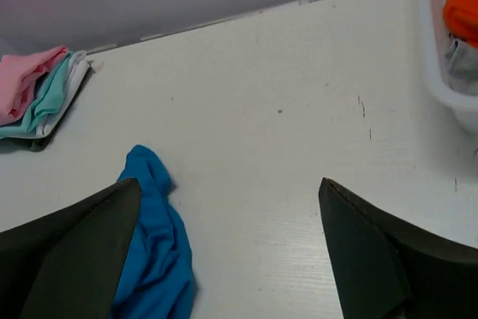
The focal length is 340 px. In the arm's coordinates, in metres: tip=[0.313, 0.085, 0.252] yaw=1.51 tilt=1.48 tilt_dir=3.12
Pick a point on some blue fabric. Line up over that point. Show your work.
Blue fabric: pixel (149, 317)
Where the gripper would land: (336, 288)
Offset right in the picture ≈ -0.190 m
Offset up in the picture ≈ -0.024 m
Picture right, in the arm's axes = (cos(yaw), sin(yaw)) = (cos(1.51), sin(1.51)) = (0.061, 0.998)
Picture up, in the arm's axes = (-sin(yaw), cos(yaw)) = (-0.998, 0.061)
Move = offset right · picture right + offset up · picture up = -0.190 · (0.061, 0.998) + (-0.024) · (-0.998, 0.061) = (0.012, -0.191) m
New position = tip + move = (0.313, 0.085) + (0.012, -0.191) = (0.325, -0.106) m
Distance to move = √(0.012² + (-0.191)²) = 0.191 m
Lined up already (within 0.02 m)? 0.191 ≥ 0.02, so no
